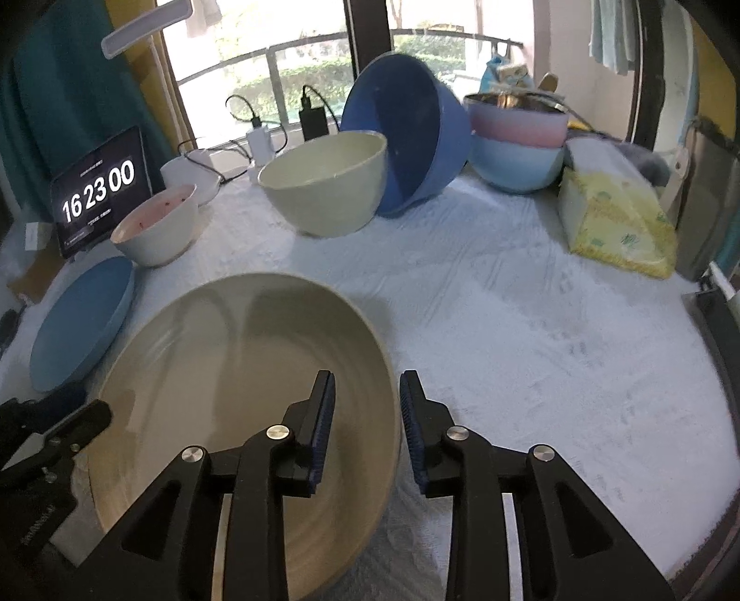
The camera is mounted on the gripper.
Where along the depth axis is the spot at pixel (438, 360), counting from the camera (millimeters)? About 157 millimeters.
Which is farther out, the spot at pixel (568, 334) or the spot at pixel (345, 428)? The spot at pixel (568, 334).
Length of the straight line joining the spot at pixel (345, 428) and the spot at pixel (438, 360) (millimeters)? About 65 millimeters.
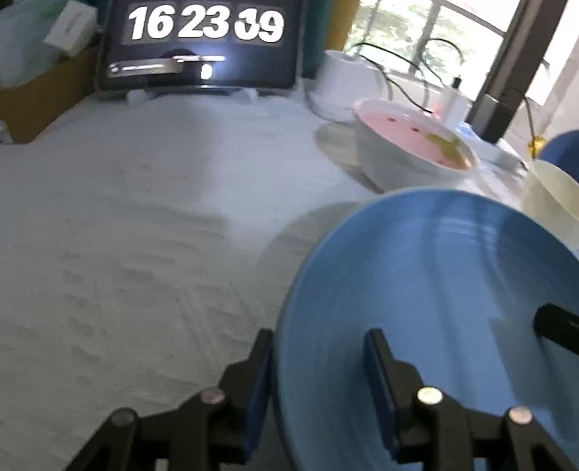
Where along the depth axis is the spot at pixel (503, 128), counting from the camera (millimeters)? About 360 millimeters.
Which is farther out, the spot at pixel (428, 37) or the spot at pixel (282, 87)? The spot at pixel (428, 37).
Length of the straight line joining the spot at pixel (290, 30) and the spot at pixel (503, 128) (millimeters)? About 335 millimeters.
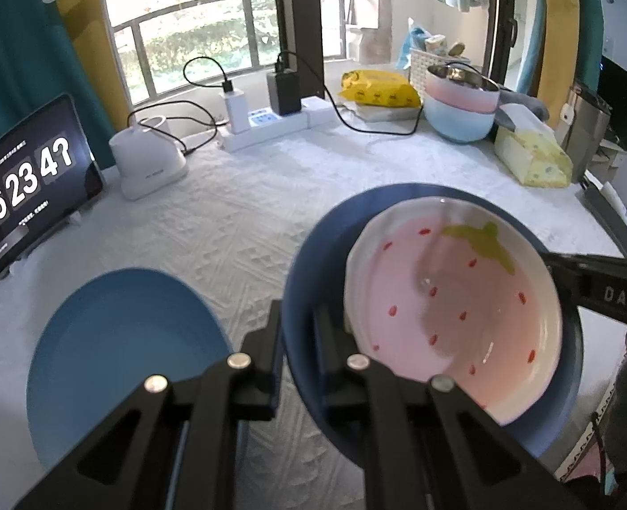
Where along the depth axis is the spot at pixel (304, 288), counting from the camera (millimeters)? About 116 millimeters.
Which is farther out, the spot at pixel (109, 94) or the spot at pixel (479, 232)? The spot at pixel (109, 94).
Length of the straight line joining the spot at pixel (151, 217) and the spot at pixel (304, 288) (millimeters)? About 245 millimeters.
